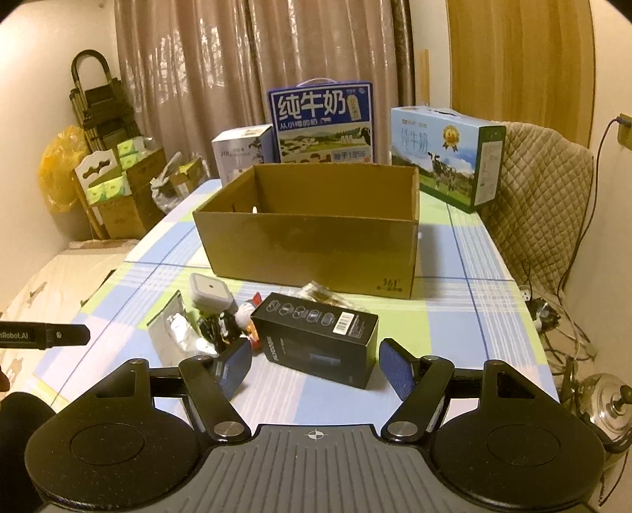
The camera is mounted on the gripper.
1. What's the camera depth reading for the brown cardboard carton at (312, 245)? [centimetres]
39.5
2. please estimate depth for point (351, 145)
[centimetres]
61.6
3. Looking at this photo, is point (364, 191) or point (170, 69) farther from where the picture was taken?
point (170, 69)
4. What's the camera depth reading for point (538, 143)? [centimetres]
58.3
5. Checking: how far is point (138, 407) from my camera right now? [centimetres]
5.7
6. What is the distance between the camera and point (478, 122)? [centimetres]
50.0
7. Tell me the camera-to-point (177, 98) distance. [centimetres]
148.9
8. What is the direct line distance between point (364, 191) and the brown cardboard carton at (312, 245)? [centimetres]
21.3
